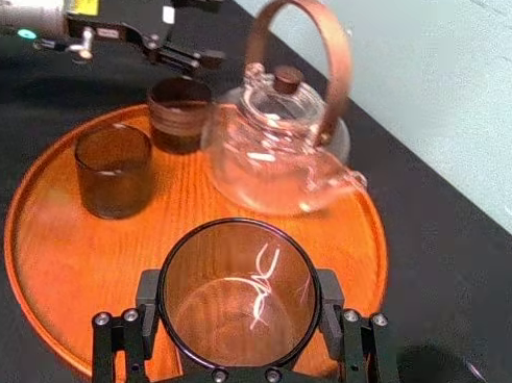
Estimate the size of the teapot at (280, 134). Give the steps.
Real size ≈ 18.7 cm
Edges: (265, 6), (290, 214)
Size in the image = √((290 − 265)² + (214 − 6)²) = 209 px
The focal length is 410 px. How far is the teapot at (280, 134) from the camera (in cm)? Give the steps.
Depth = focal length × real size / size in the image = 410 × 18.7 / 209 = 36.7 cm
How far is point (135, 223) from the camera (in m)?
0.369
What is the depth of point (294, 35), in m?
0.685
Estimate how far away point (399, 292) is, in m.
0.344
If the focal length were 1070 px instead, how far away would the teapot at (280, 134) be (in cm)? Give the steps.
Depth = focal length × real size / size in the image = 1070 × 18.7 / 209 = 95.7 cm
